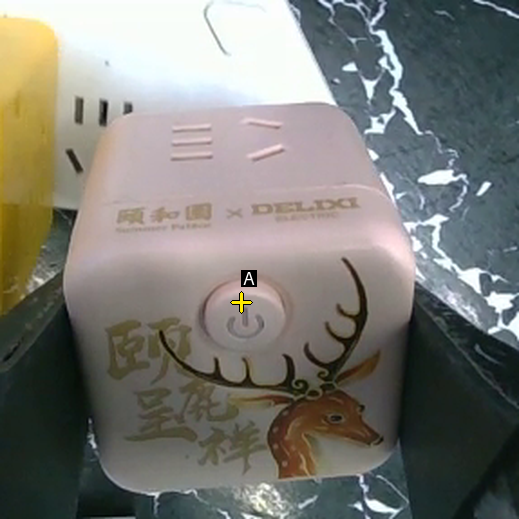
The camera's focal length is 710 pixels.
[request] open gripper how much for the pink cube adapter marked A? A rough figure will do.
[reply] It's about 5 cm across.
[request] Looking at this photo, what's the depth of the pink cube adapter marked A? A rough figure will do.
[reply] The pink cube adapter marked A sits about 11 cm away.
